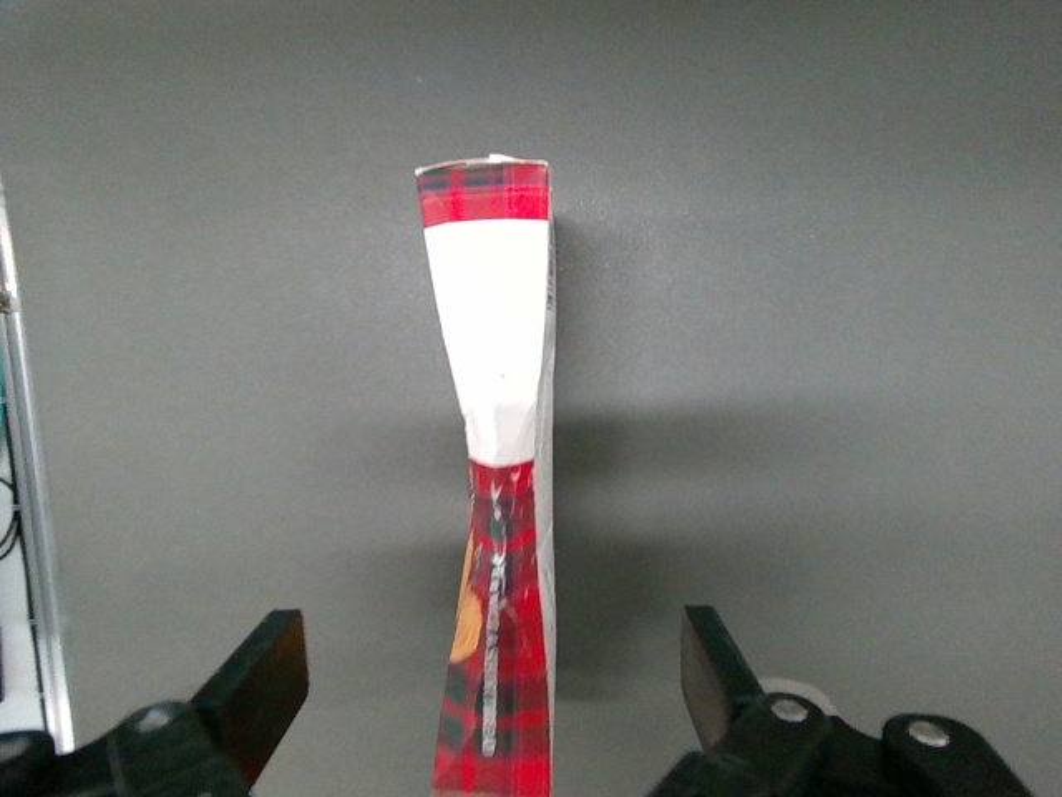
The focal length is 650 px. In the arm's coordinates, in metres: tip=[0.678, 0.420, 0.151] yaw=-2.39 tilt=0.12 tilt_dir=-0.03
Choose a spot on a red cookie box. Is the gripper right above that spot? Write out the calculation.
Red cookie box: pixel (493, 500)
Going straight down, the gripper lands at: (507, 563)
Error right in the picture ~ -0.003 m
Error up in the picture ~ 0.020 m
Picture right, in the arm's axes = (cos(yaw), sin(yaw)) = (cos(-2.39), sin(-2.39)) = (-0.731, -0.683)
Picture up, in the arm's axes = (-sin(yaw), cos(yaw)) = (0.683, -0.731)
Move = error right * picture right + error up * picture up = -0.003 * (-0.731, -0.683) + 0.020 * (0.683, -0.731) = (0.016, -0.013) m
Goal = tip + move = (0.678, 0.420) + (0.016, -0.013) = (0.694, 0.407) m
Distance to move = sqrt(0.016**2 + (-0.013)**2) = 0.021 m
Lined up (within 0.02 m)? 0.021 >= 0.02, so no
